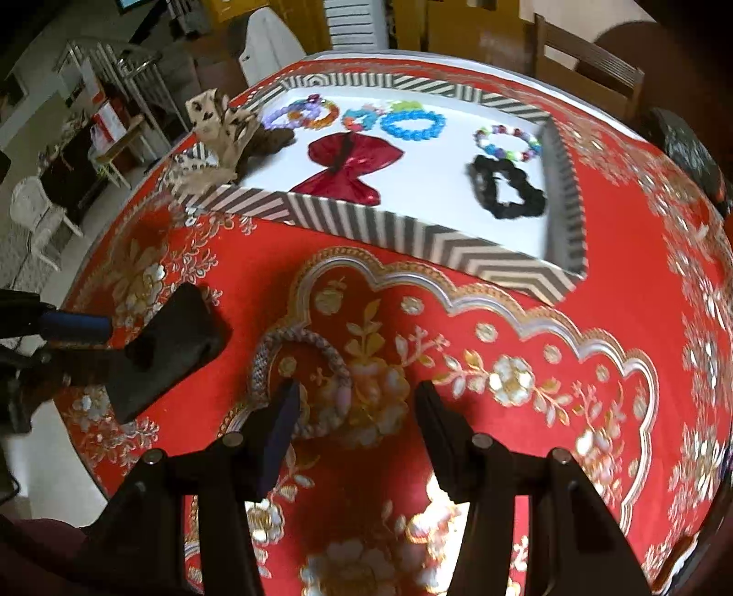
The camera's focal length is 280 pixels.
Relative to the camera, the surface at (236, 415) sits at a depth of 14.1 cm.
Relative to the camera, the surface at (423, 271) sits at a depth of 16.4 cm.
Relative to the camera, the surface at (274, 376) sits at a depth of 14.8 cm.
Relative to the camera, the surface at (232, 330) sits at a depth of 16.3 cm.
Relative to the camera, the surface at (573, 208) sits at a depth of 13.6 cm.
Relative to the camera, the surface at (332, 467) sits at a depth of 12.5 cm.
